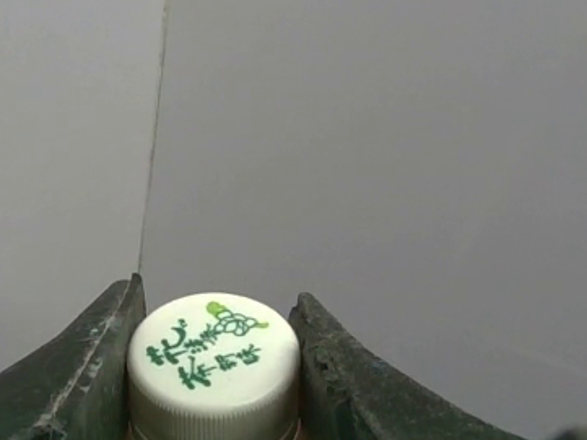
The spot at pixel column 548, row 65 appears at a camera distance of 34.9 centimetres.
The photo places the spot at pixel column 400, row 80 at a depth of 37.0 centimetres.
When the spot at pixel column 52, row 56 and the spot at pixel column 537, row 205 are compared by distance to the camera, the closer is the spot at pixel column 52, row 56.
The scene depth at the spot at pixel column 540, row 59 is 34.9 centimetres.
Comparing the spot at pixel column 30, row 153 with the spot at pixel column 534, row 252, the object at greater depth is the spot at pixel column 534, row 252.
